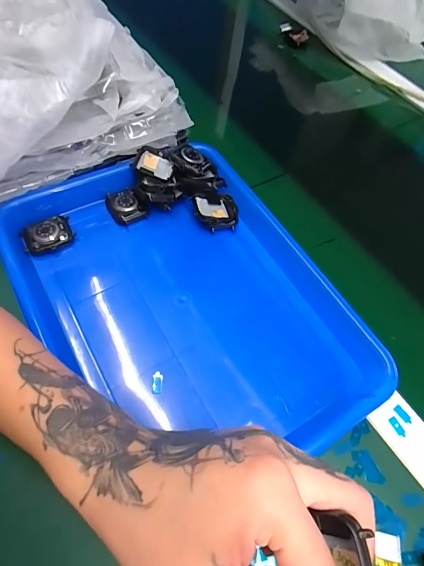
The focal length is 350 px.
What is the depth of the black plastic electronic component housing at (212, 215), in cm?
37.1
